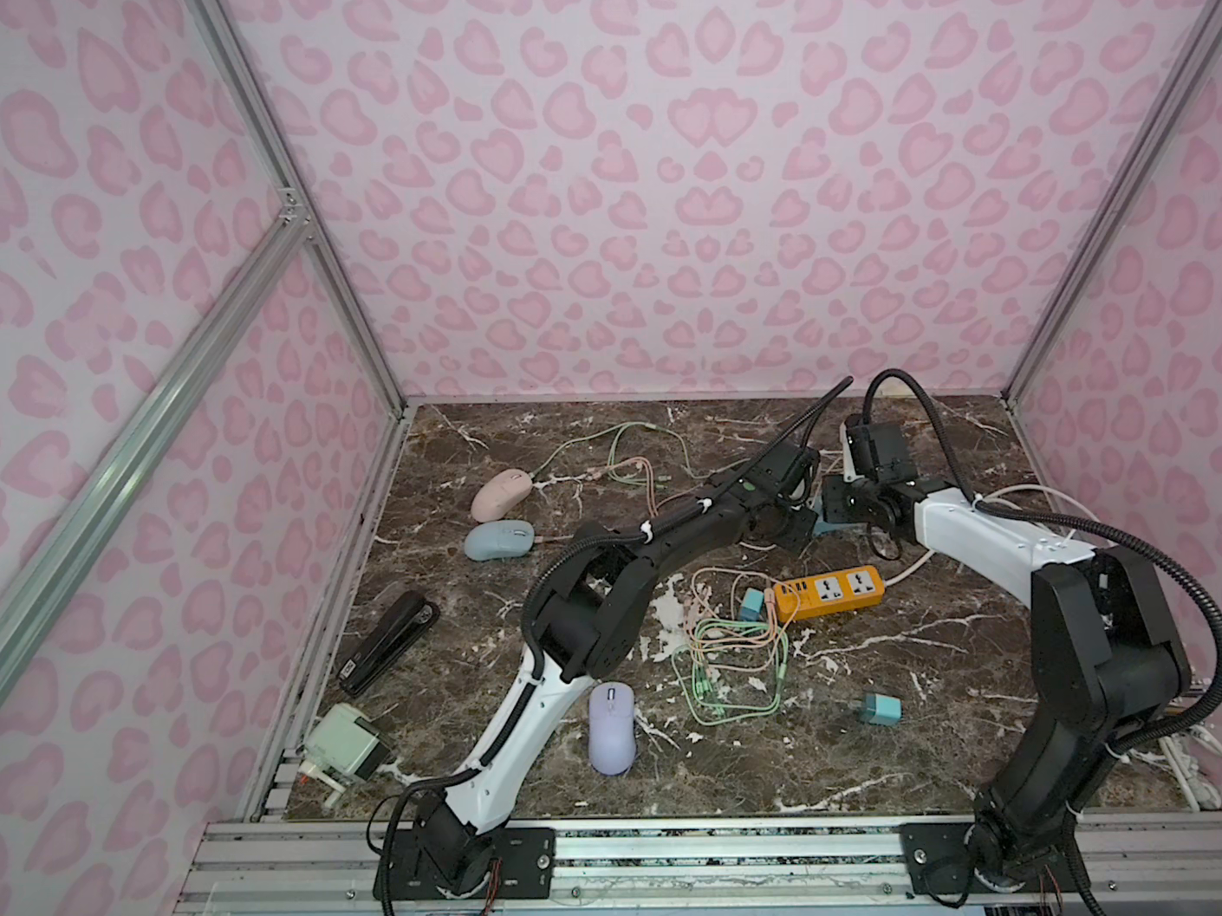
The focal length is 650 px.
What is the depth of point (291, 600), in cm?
97.0
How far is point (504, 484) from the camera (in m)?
1.076
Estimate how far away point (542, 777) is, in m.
0.816
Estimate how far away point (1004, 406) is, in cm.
124.5
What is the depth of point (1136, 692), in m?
0.486
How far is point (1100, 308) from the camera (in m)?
1.040
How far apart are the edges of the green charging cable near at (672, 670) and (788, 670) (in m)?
0.159
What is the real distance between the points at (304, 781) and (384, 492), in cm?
47.4
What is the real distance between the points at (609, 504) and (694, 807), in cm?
47.5
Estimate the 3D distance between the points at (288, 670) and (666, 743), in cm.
57.1
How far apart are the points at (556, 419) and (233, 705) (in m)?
0.646
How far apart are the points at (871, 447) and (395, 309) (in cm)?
83.3
